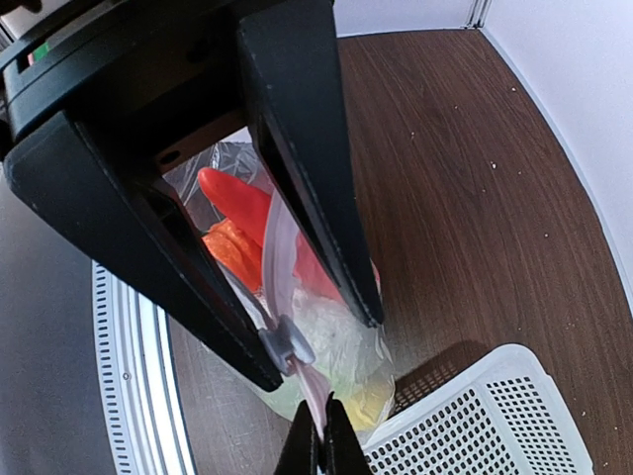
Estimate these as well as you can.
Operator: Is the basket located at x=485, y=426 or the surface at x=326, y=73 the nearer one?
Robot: The surface at x=326, y=73.
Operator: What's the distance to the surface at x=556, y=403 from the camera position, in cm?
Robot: Roughly 25.8 cm.
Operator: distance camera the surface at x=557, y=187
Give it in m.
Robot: Roughly 0.465 m.
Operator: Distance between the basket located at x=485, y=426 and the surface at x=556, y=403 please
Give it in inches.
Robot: Roughly 4.5 in.
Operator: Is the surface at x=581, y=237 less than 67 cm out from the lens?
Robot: Yes.
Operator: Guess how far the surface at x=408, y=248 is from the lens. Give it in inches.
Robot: Roughly 17.2 in.
